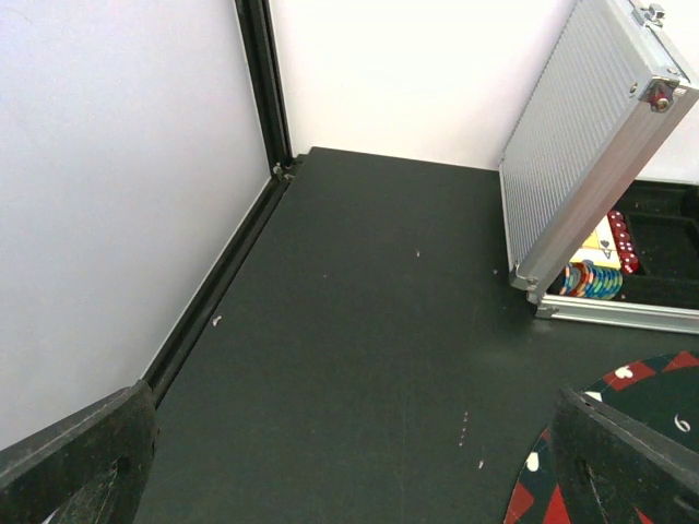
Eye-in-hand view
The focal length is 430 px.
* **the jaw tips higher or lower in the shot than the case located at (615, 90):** lower
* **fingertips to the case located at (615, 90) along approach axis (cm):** 23.9
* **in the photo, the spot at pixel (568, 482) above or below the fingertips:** below
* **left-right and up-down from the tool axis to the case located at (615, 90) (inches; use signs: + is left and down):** -6.8, -2.1
